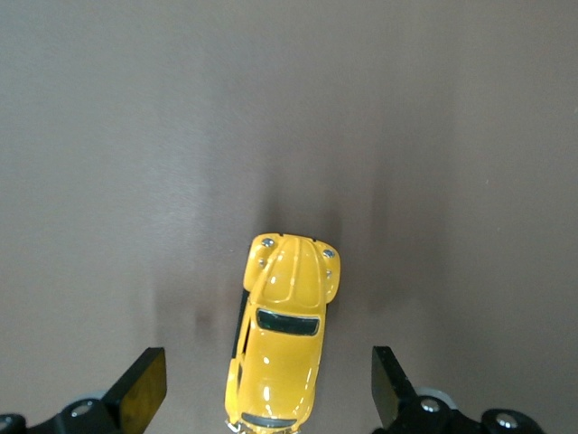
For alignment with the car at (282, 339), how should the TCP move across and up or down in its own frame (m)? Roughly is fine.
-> Right: 0.01 meters; up: 0.01 meters.
